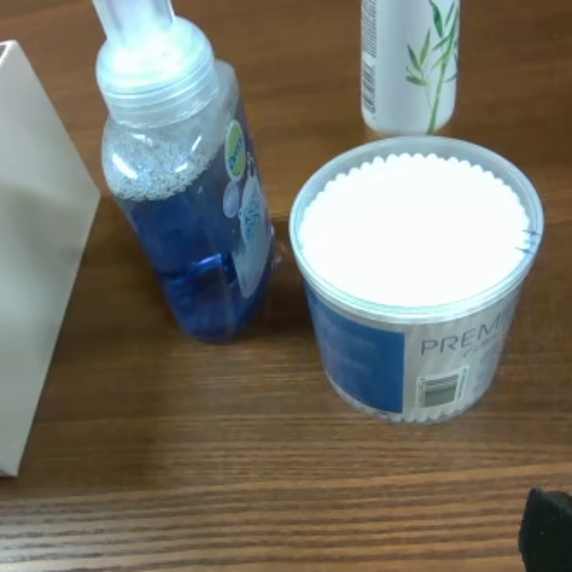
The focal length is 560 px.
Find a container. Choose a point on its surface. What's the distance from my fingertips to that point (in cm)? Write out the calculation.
Where the fingertips would meet: at (266, 515), depth: about 9.5 cm
Container: at (408, 355), depth: about 18.2 cm
Ahead = object depth - fingertip depth = 18.2 - 9.5 = 8.7 cm
Right of the fingertips: about 4.6 cm
Down from the fingertips: about -2.0 cm
Distance = sqrt(ahead^2 + right^2 + down^2) = sqrt(8.7^2 + 4.6^2 + (-2.0)^2) = 10.0 cm
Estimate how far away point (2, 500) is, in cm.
24.1
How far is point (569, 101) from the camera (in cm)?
32.8
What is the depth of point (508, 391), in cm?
22.8
